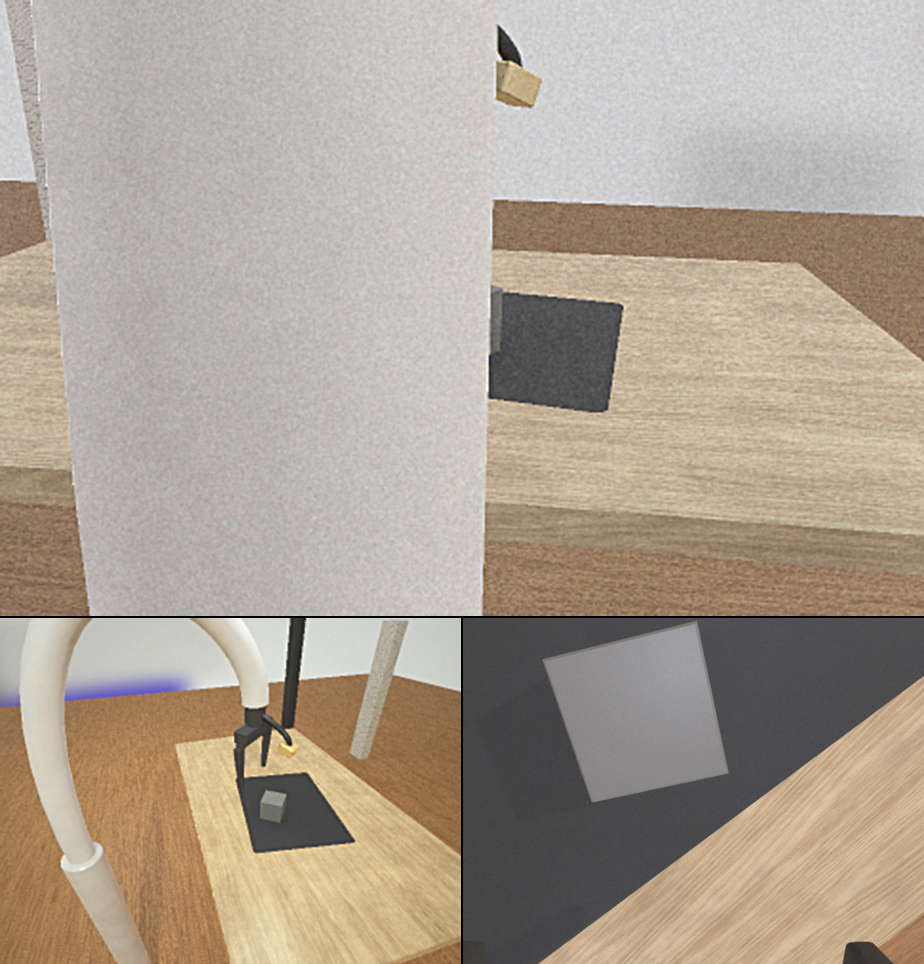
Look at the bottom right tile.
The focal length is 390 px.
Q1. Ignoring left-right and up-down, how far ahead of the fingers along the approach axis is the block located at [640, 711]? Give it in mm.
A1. About 58 mm.

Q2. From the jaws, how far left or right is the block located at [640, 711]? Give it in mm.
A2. Left 12 mm.

